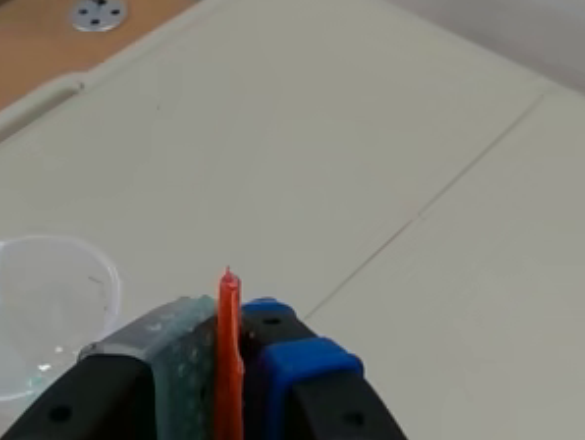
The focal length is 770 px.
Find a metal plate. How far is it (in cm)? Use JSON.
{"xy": [93, 18], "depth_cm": 98.0}
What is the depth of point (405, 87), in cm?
55.0
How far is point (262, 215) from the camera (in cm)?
48.4
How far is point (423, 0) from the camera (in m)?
0.750
